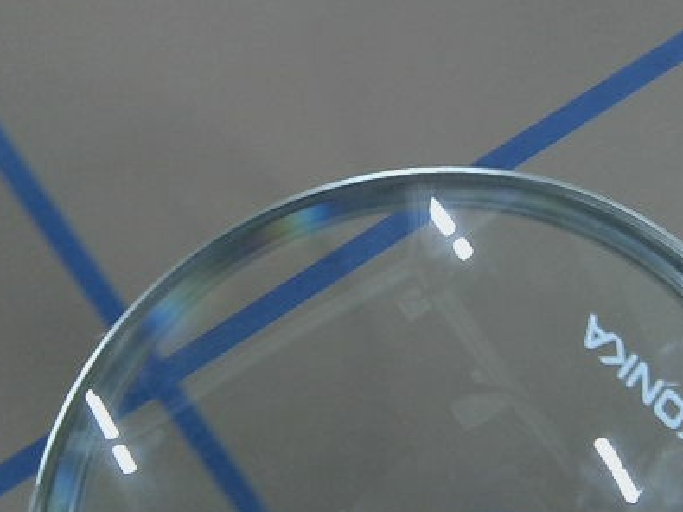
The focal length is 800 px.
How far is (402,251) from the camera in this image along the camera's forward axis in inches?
11.48

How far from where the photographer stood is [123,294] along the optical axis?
0.306 m

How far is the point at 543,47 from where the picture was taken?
0.989 ft

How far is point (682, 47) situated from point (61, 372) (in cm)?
26.6

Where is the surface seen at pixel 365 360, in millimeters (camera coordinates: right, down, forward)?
(9, 38, 293)

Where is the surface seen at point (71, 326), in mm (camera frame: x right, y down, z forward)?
(-99, 26, 307)

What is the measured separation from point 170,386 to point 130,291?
0.038 metres

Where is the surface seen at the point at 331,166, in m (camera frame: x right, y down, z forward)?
(-0.004, -0.034, 0.304)

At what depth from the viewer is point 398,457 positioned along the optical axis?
287 mm

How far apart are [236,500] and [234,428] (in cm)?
2.5

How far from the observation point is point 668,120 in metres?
0.303

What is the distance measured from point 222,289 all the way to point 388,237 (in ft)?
0.211

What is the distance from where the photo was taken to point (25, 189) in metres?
0.305

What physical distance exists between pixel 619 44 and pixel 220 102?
154mm

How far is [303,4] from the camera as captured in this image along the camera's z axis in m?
0.301

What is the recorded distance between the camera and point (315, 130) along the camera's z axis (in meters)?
0.303

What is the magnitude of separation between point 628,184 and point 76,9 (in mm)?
216

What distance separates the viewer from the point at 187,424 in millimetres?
296
